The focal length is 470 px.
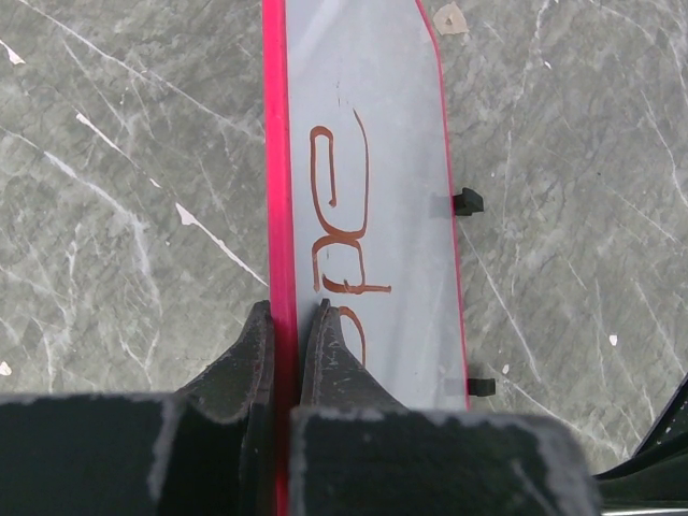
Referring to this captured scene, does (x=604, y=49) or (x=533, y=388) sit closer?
(x=533, y=388)

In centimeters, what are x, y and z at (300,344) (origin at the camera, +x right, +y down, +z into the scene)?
(-1.0, 2.0, 10.7)

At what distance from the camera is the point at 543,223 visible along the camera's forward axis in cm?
42.8

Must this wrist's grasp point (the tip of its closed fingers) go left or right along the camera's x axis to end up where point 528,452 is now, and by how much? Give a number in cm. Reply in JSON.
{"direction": "right", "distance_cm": 2.7}

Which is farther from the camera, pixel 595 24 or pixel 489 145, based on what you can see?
pixel 595 24

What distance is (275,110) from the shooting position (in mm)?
139

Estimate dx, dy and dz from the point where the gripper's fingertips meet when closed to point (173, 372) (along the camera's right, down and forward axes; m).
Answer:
(-0.119, 0.071, 0.205)

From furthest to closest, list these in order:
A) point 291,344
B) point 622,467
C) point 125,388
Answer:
1. point 125,388
2. point 622,467
3. point 291,344

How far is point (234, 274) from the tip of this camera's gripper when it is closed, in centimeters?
23.7

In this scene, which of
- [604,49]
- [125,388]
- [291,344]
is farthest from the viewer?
[604,49]

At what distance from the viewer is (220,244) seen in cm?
37.5

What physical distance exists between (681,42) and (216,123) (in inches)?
18.61

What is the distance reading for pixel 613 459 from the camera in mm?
406

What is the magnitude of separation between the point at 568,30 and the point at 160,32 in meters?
0.39

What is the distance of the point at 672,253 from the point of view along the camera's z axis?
44.6 centimetres

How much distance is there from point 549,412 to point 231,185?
0.33 meters

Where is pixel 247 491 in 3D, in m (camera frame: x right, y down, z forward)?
(-0.013, 0.031, 0.060)

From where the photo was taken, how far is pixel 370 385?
85mm

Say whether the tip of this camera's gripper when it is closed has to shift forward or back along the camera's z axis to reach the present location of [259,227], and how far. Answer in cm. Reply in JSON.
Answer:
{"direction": "forward", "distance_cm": 23.4}

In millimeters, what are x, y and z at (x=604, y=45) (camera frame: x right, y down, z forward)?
(258, -210, 470)

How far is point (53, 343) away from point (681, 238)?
558mm

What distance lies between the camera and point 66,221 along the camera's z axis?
0.36 meters

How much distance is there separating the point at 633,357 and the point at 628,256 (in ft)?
0.30

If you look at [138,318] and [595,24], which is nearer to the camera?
[138,318]

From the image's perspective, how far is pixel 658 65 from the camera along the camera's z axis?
18.79 inches

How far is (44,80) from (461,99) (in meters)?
0.36

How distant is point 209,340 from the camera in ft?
1.19
